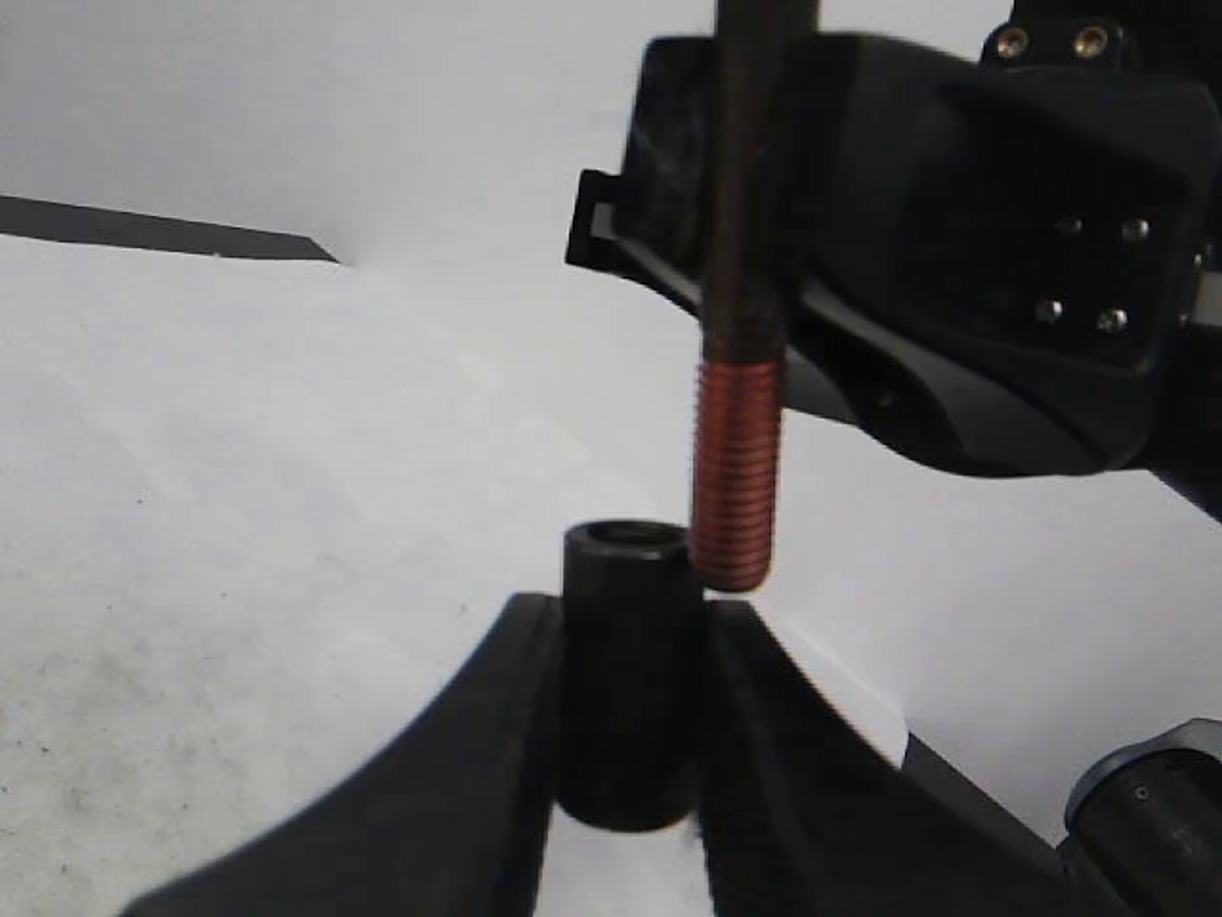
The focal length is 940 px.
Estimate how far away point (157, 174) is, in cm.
90.6
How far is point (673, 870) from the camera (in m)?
0.41
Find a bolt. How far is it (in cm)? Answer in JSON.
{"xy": [736, 461], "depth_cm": 9.9}
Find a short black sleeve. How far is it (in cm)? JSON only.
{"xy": [627, 698], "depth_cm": 10.7}
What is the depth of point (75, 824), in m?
0.28
